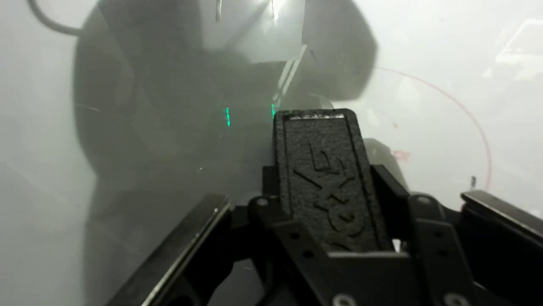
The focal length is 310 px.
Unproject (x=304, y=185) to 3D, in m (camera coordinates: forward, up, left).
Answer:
(0.155, -0.016, -0.017)

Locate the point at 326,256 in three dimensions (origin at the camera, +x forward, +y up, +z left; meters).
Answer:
(0.084, -0.028, -0.015)

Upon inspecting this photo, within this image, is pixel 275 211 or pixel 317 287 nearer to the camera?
pixel 317 287

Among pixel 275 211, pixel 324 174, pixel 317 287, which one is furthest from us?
pixel 324 174

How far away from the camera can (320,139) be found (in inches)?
6.91

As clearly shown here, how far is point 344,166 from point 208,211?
0.080 m

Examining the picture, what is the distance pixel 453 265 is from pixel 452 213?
5.2 centimetres

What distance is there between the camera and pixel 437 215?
113mm

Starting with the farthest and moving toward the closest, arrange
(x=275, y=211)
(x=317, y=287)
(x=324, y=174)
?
(x=324, y=174)
(x=275, y=211)
(x=317, y=287)

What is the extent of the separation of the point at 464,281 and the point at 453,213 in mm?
59

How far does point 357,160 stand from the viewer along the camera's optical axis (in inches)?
6.49

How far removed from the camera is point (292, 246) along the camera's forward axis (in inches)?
3.51

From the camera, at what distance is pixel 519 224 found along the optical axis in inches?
4.22

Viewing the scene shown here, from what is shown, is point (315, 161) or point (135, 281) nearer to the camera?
point (135, 281)

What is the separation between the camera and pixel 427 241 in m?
0.093

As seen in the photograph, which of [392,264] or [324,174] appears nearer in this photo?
[392,264]

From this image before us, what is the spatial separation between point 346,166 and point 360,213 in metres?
0.029

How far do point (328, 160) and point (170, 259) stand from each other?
0.100m

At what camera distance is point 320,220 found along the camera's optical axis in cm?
14.1

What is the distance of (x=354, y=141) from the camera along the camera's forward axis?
172 mm

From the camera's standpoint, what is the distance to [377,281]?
0.278ft

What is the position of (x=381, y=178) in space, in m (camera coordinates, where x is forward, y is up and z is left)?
(0.150, -0.012, -0.053)
